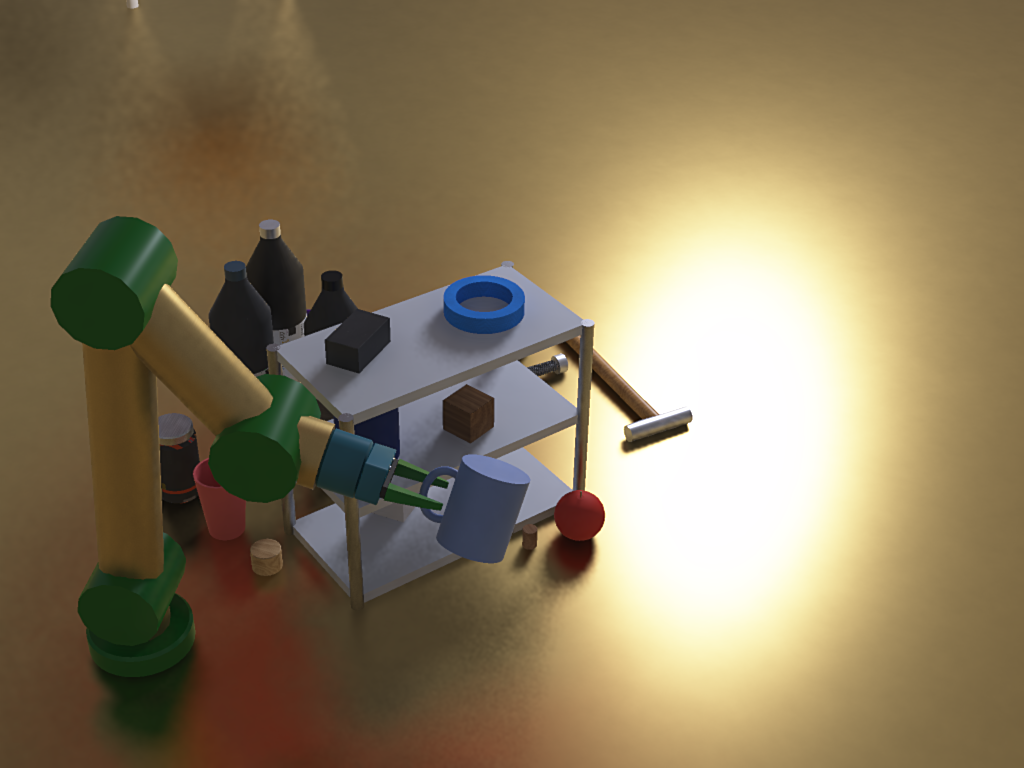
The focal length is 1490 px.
**Based on this photo, what's the distance between the block seen at (468, 413) and the bolt seen at (551, 366)?**
My estimate is 0.45 meters.

**The mug seen at (479, 507) from the hammer seen at (636, 401), distance?**
Close to 0.70 meters.

**Depth to point (827, 339), please.**
2.52 meters or so.

**Which is nearer in depth, the mug seen at (479, 507) or the block seen at (468, 413)?**
The mug, I think.

**distance camera the hammer seen at (636, 401)**
Looks like 2.32 meters.

**How far is point (334, 354) located from point (200, 306)?**
The distance is about 0.77 meters.

**From the camera, how far is the bolt seen at (551, 366)?**
It's about 2.40 meters away.

